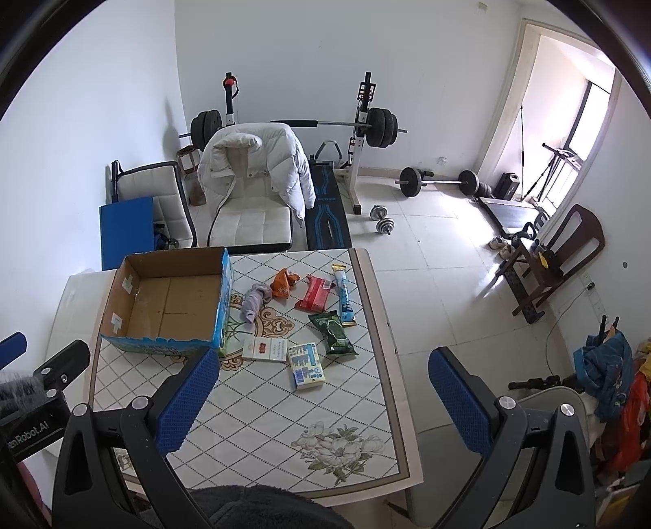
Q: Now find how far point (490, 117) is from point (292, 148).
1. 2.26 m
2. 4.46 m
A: 1. 2.26 m
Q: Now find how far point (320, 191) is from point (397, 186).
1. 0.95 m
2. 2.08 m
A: 1. 0.95 m
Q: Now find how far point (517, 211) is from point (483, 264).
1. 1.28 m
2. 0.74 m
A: 1. 1.28 m
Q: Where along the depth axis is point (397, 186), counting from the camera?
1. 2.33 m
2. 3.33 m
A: 1. 2.33 m
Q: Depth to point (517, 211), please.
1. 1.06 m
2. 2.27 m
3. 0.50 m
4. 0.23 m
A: 2. 2.27 m
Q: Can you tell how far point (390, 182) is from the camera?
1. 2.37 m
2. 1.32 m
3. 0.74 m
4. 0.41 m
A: 1. 2.37 m
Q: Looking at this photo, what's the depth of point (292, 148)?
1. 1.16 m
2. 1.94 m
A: 1. 1.16 m
